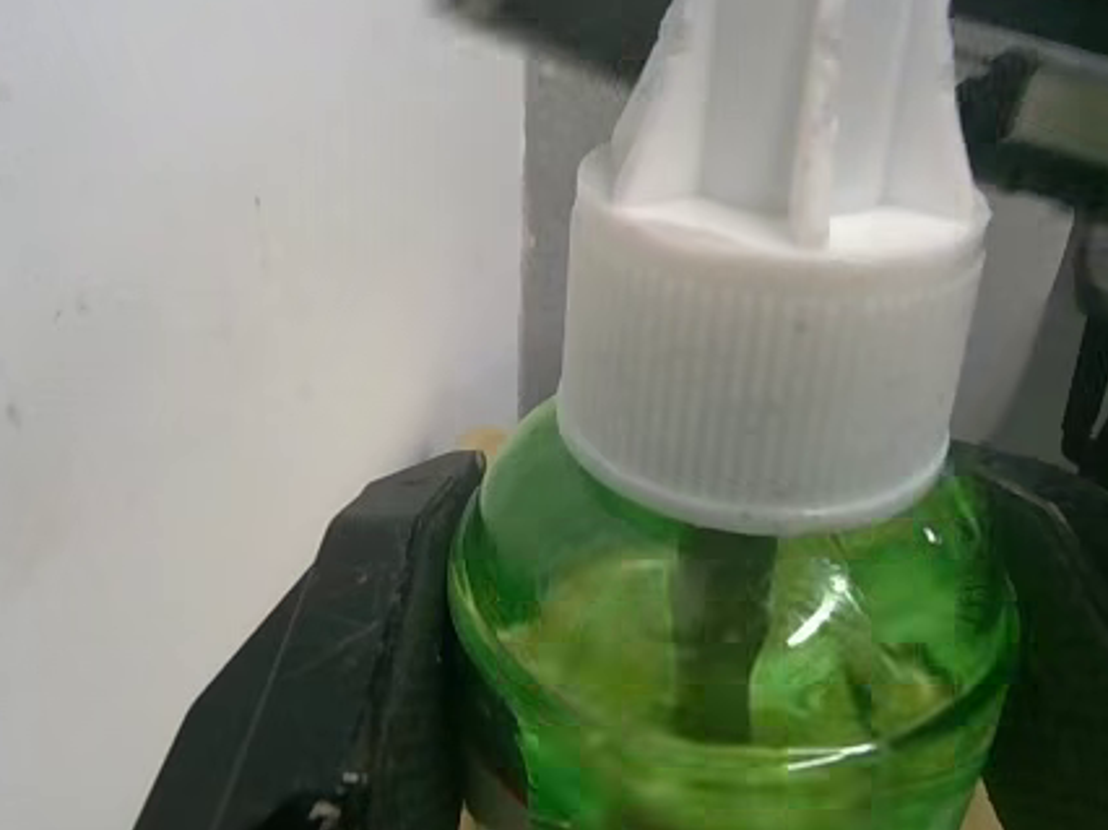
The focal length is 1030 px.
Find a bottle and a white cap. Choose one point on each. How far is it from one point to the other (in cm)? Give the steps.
Bottle: pixel (734, 607), depth ≈ 6.6 cm
White cap: pixel (781, 222), depth ≈ 5.9 cm
Offset across the image ≈ 2.4 cm
Depth offset = 6.6 - 5.9 = 0.7 cm
Total distance = sqrt(offset across the image^2 + depth offset^2) = sqrt(2.4^2 + 0.7^2) = 2.5 cm
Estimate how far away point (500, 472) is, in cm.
7.6
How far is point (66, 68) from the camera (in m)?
0.26
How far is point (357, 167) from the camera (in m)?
0.43
